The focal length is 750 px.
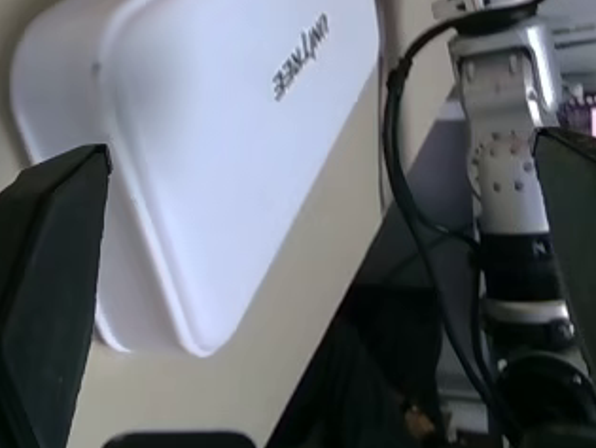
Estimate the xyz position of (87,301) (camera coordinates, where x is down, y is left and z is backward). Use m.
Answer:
(0.011, 0.031, -0.111)

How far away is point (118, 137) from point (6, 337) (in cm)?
7.2

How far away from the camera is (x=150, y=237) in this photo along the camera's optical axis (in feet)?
0.52

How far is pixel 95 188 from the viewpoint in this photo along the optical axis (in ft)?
0.37

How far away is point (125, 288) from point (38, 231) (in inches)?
3.05

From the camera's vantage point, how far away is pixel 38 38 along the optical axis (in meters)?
0.14

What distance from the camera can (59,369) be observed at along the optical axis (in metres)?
0.10

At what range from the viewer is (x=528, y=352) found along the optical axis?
44.9cm

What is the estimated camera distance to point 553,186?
0.377ft

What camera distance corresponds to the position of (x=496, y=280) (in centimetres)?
45.3

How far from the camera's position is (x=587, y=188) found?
104 mm

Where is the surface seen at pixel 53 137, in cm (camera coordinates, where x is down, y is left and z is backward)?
(-1.7, 4.9, -14.7)

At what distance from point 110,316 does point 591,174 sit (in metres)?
0.11

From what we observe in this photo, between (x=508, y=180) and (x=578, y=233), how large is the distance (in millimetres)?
333

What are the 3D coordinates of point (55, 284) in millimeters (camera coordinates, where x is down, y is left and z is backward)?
(8, 31, -97)

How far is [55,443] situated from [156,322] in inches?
3.02

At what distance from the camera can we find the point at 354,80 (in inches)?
11.36
